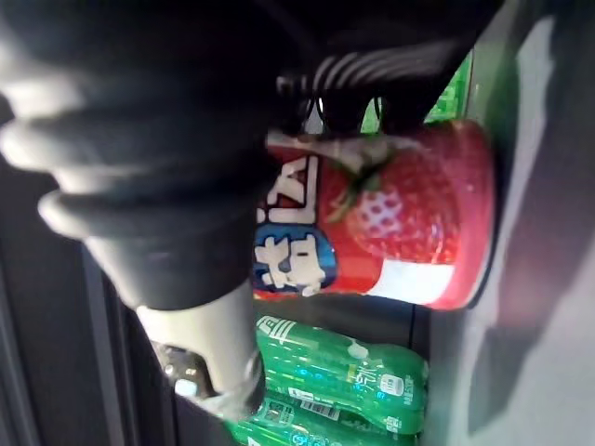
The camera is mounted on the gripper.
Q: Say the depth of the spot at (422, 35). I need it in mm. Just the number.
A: 61
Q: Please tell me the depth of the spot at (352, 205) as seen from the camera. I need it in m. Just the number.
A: 0.086
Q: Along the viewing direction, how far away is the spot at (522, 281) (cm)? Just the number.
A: 6.0
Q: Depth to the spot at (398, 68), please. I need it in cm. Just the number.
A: 7.1
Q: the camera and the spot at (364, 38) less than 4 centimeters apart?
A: Nope
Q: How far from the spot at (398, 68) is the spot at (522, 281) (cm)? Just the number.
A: 5.8
